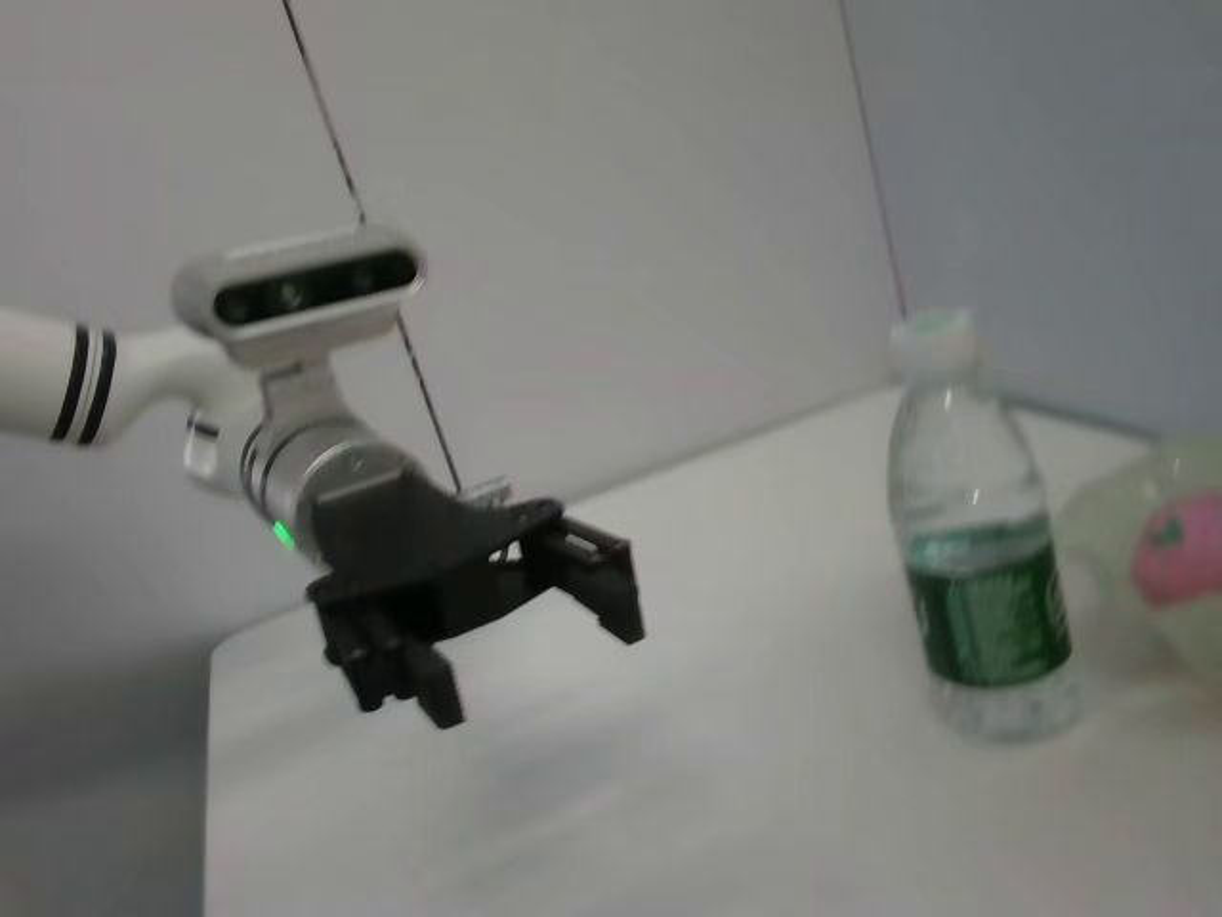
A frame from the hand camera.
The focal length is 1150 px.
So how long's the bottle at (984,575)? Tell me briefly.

The estimated length of the bottle at (984,575) is 17.8 centimetres.

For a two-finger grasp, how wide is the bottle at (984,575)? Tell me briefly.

Width-wise, the bottle at (984,575) comes in at 5.9 centimetres.

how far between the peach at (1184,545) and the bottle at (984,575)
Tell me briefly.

The distance separating the peach at (1184,545) and the bottle at (984,575) is roughly 10.3 centimetres.

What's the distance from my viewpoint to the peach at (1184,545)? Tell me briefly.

The peach at (1184,545) appears at a camera distance of 49.0 centimetres.

